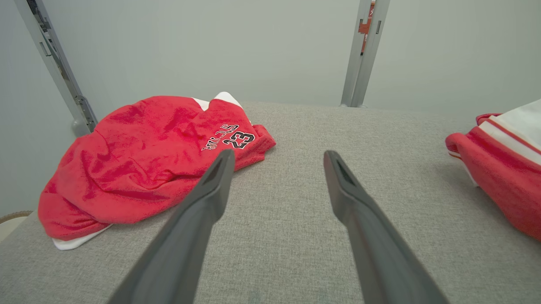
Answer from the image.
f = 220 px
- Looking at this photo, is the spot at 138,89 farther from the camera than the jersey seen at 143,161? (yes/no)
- Yes
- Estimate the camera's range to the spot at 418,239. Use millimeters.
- About 191 mm
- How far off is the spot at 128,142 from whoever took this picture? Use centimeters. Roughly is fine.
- About 27 cm
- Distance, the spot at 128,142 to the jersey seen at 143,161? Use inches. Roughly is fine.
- About 2 in
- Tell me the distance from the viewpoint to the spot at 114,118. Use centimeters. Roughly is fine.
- About 28 cm
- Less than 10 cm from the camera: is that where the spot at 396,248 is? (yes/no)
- Yes
